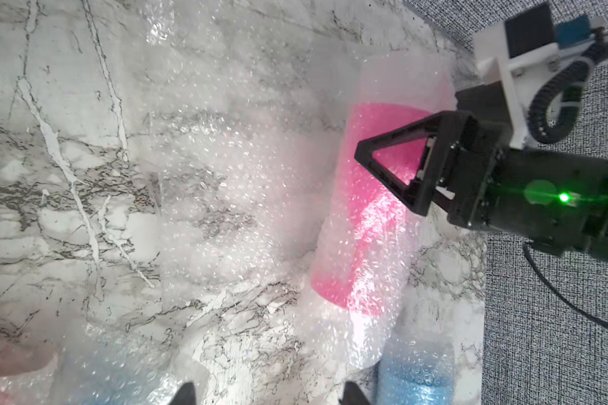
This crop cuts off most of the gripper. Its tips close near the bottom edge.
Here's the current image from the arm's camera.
1. Would you need to slide right to line up with the bubble wrap at 117,383? Reply YES or NO.
NO
2. How far should the end effector advance along its axis to be level with the bubble wrap at 117,383?
That'd be 7.4 centimetres.
